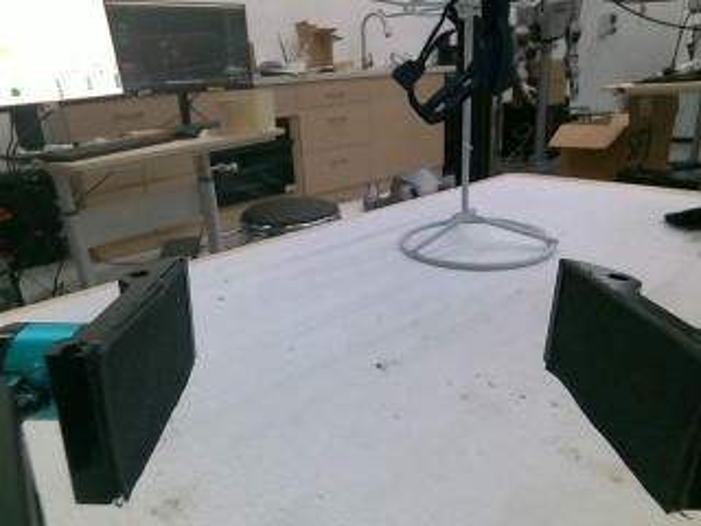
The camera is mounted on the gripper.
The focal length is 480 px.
Operator: Between the surface at 224,115 and the surface at 25,172, what's closest to the camera? Tell me briefly.
Robot: The surface at 224,115, by the look of it.
Operator: Between the surface at 309,500 and the surface at 161,97, what's closest to the camera? Tell me briefly.
Robot: The surface at 309,500, by the look of it.
Operator: Between the surface at 640,443 and the surface at 340,51, what's closest to the camera? Tell me briefly.
Robot: The surface at 640,443, by the look of it.
Operator: Find the distance between the surface at 152,349 and the camera. Tell me briefly.
Robot: It's roughly 0.08 m from the lens.
